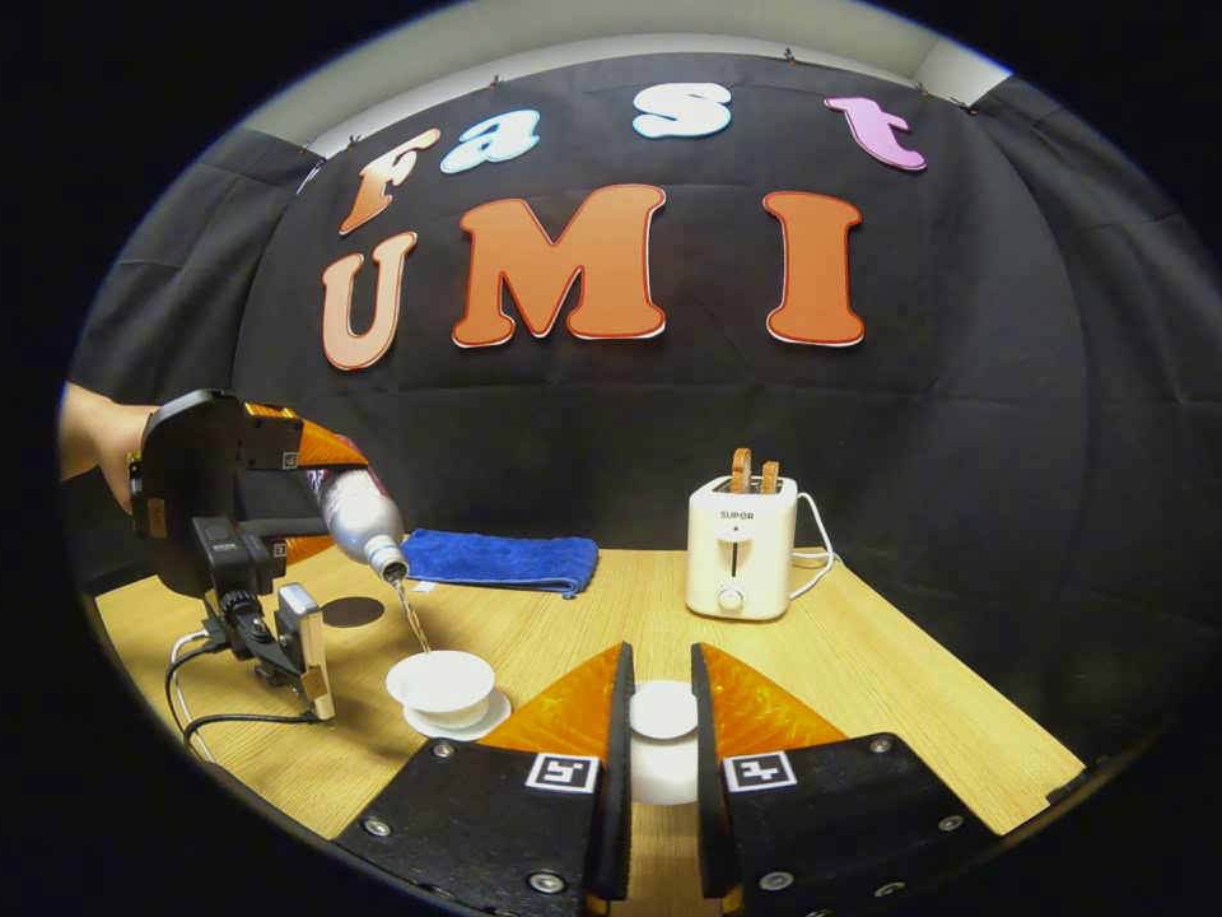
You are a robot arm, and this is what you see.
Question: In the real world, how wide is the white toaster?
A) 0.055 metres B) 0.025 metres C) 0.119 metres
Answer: C)

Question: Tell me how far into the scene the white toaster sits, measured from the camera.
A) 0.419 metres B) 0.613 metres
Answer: A)

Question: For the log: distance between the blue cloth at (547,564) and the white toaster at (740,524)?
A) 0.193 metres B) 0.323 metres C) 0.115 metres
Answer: B)

